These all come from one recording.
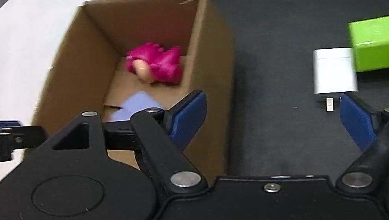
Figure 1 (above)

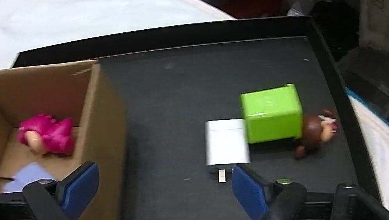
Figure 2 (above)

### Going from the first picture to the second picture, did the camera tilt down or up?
up

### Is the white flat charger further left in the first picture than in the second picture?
no

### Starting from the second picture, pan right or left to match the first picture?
left

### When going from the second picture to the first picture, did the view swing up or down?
down

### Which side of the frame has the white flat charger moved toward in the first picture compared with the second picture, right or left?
right

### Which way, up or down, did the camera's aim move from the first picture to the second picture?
up

